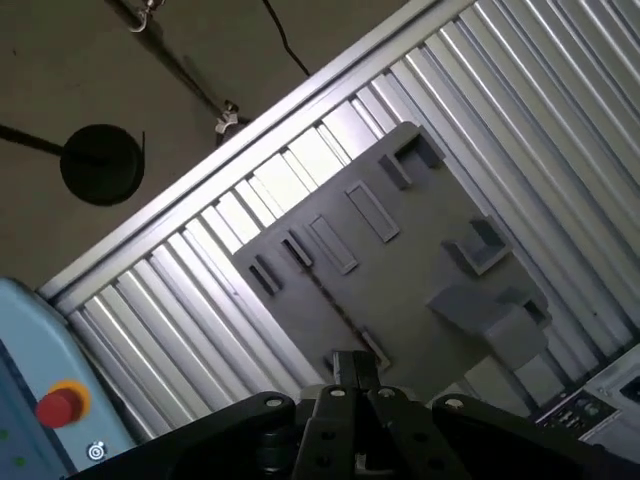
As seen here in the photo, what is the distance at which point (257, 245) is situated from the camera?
1.163 feet

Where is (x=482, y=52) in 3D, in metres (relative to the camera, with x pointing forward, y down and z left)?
(0.360, -0.176, -0.149)

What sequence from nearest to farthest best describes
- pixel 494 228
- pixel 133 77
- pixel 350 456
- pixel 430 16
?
pixel 350 456 < pixel 494 228 < pixel 430 16 < pixel 133 77

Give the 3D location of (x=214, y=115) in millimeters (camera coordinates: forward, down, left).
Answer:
(1090, -356, 294)

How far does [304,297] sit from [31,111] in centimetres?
119.9

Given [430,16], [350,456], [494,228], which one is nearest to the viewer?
[350,456]

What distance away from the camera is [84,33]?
43.88 inches

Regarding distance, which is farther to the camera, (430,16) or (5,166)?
(5,166)

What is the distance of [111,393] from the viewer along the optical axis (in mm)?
364

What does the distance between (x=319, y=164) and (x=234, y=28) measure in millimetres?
978

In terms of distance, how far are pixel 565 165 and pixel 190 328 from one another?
14.87 inches

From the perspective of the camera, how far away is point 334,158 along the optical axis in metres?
0.36

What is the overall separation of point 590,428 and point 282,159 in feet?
1.12

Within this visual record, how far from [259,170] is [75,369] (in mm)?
233

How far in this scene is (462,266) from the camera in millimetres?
346

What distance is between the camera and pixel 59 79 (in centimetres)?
111.8

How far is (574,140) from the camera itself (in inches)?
14.20

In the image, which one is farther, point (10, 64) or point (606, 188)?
point (10, 64)

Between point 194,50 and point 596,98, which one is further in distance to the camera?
point 194,50

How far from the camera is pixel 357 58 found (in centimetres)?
35.8

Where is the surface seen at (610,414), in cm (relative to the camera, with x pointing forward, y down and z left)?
(31.3, 13.6, -23.2)

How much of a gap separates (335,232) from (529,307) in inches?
6.92

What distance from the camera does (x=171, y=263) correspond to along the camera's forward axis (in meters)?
0.36
